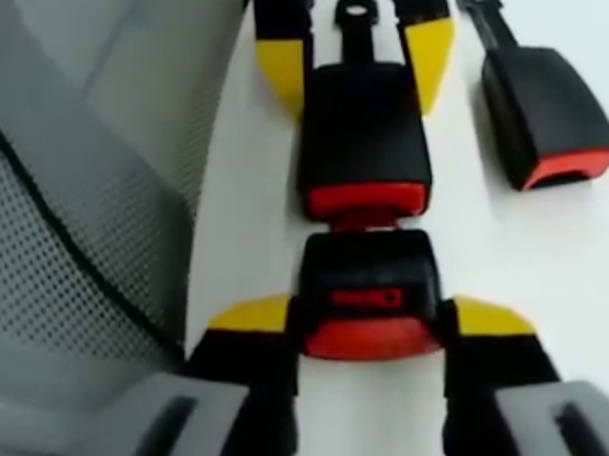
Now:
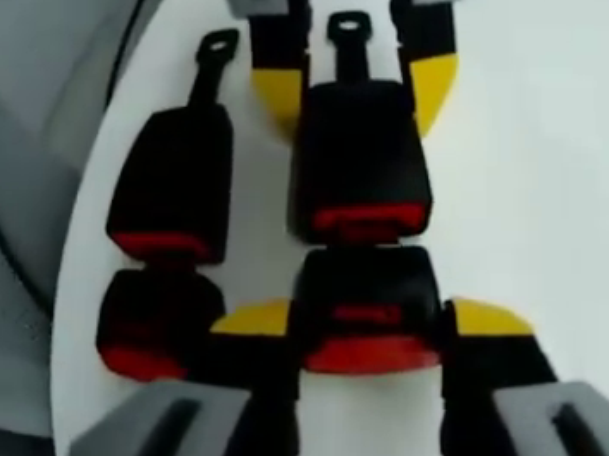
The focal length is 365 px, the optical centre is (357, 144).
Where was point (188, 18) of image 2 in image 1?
out of view
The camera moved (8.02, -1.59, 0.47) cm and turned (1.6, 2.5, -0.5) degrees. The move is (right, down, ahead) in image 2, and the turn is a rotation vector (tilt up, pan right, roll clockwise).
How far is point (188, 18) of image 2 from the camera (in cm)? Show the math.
Same point in image 1: out of view, so can't triangulate
Depth by eye ≈ 25.3 cm
